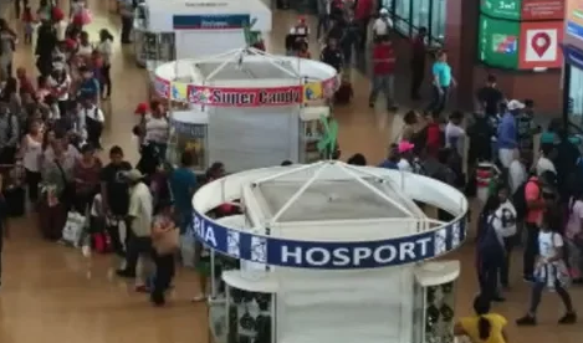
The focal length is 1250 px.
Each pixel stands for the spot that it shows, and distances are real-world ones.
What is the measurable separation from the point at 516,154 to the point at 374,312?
22.4ft

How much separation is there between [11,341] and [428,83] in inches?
546

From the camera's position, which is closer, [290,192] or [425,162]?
[290,192]

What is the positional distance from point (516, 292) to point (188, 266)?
3.68m

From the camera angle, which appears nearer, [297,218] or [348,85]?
[297,218]

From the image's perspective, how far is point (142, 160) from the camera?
1574cm

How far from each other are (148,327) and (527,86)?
1160 centimetres

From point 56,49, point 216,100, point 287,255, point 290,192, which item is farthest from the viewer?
point 56,49

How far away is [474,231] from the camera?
51.9 ft

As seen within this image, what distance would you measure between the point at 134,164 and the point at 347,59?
8.84m

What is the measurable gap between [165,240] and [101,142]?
7.30 meters

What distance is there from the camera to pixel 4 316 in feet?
42.0

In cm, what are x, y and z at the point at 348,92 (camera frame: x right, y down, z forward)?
(106, -146, 2305)

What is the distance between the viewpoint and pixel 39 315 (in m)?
12.8

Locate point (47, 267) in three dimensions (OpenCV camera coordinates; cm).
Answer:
(-278, 110, 1427)

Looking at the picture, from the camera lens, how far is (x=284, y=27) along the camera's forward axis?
104ft

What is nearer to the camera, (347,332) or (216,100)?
(347,332)

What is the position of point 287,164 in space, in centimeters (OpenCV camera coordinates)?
(-4, -8, 1370)

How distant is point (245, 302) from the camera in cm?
992

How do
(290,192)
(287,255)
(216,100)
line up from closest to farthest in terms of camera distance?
(287,255) → (290,192) → (216,100)

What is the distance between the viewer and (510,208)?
1301 cm

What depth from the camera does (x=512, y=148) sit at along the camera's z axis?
1656 centimetres

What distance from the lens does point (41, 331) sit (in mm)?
12423
